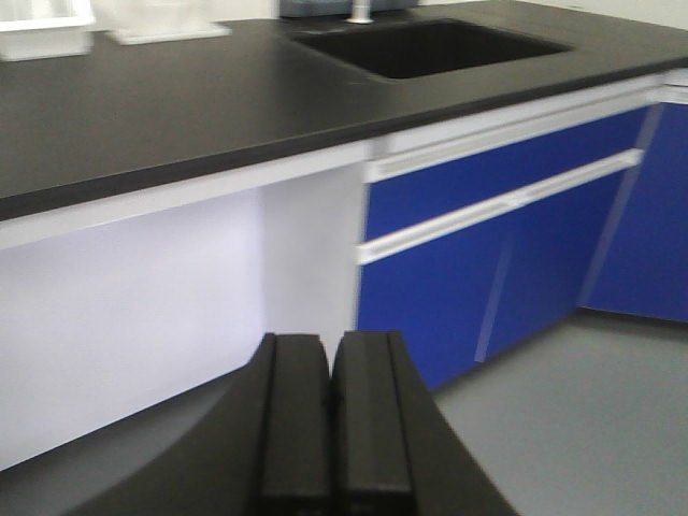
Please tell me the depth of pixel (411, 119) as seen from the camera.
Roughly 74.0 cm from the viewpoint.
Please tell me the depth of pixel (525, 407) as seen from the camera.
Roughly 125.0 cm from the viewpoint.
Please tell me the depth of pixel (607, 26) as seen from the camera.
Roughly 130.3 cm from the viewpoint.
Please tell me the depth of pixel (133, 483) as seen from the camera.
Roughly 6.9 cm from the viewpoint.
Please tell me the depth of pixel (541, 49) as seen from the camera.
Roughly 115.5 cm from the viewpoint.
